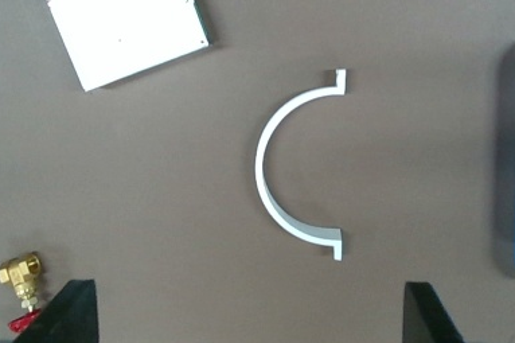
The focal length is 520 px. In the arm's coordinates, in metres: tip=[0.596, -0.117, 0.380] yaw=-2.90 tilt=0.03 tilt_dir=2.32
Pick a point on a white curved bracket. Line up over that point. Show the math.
White curved bracket: at (324, 236)
Where the gripper would land: (267, 134)
Error right in the picture: about 0.058 m
Error up in the picture: about -0.111 m
Picture right, in the arm's axes = (cos(yaw), sin(yaw)) = (cos(-2.90), sin(-2.90)) = (-0.971, -0.239)
Picture up, in the arm's axes = (-sin(yaw), cos(yaw)) = (0.239, -0.971)
Move = error right * picture right + error up * picture up = 0.058 * (-0.971, -0.239) + (-0.111) * (0.239, -0.971) = (-0.083, 0.094) m
New position = tip + move = (0.596, -0.117) + (-0.083, 0.094) = (0.513, -0.023) m
Distance to move = sqrt((-0.083)^2 + 0.094^2) = 0.125 m
Lined up already (within 0.02 m)? 0.125 >= 0.02, so no
